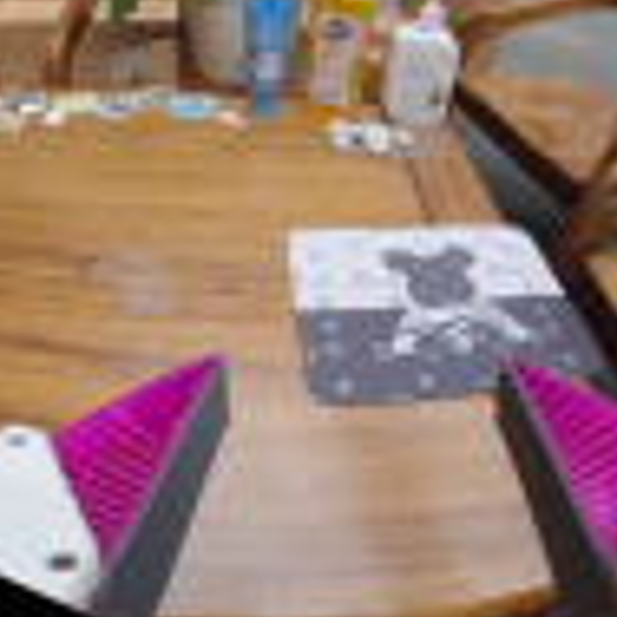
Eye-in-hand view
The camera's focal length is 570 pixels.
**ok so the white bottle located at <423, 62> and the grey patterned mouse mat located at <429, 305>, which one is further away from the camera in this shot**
The white bottle

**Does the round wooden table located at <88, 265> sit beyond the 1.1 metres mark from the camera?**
No

